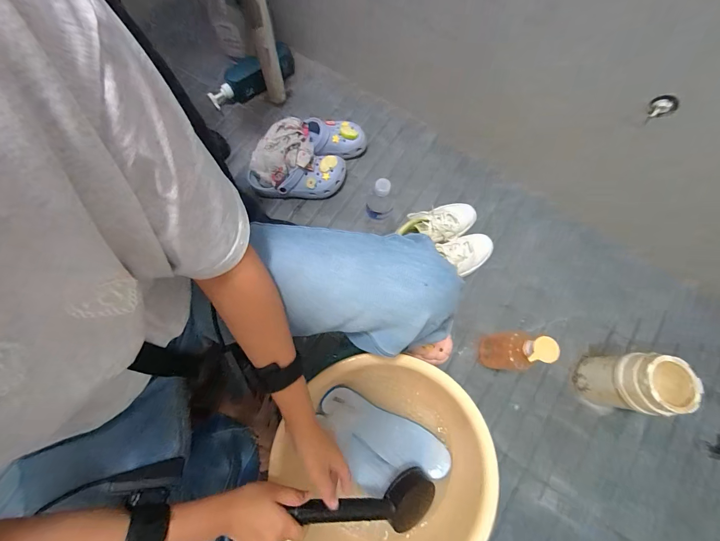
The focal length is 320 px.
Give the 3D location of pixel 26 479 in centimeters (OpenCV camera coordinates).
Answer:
(-34.9, 21.9, 33.1)

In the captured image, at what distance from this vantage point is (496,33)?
0.653 metres

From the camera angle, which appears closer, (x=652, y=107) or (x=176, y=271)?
(x=176, y=271)

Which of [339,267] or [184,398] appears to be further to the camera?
[184,398]

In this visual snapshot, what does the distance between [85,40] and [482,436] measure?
1.820 ft

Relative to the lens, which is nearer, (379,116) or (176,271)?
(176,271)

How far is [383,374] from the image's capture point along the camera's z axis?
0.547 meters

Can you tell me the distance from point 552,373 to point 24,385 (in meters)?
0.844

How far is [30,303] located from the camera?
195mm

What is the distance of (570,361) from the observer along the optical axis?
0.746 m

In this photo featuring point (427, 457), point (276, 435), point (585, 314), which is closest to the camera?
point (276, 435)

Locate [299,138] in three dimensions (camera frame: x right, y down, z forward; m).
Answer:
(-0.149, -0.326, 0.779)

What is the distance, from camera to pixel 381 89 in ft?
2.998

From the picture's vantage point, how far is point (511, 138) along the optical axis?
0.819 meters

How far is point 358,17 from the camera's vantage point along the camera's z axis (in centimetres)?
79.8

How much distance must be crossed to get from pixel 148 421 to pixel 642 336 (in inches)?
40.22

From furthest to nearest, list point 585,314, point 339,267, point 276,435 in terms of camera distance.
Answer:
point 585,314 > point 276,435 > point 339,267

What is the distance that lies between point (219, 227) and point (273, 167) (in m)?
0.543

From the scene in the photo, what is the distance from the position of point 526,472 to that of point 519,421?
0.338 ft

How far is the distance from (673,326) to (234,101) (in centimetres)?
129.2

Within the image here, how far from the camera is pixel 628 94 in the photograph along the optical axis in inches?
23.75

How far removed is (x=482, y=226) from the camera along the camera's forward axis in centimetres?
83.4

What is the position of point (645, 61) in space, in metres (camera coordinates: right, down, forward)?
(0.492, -0.361, 0.545)
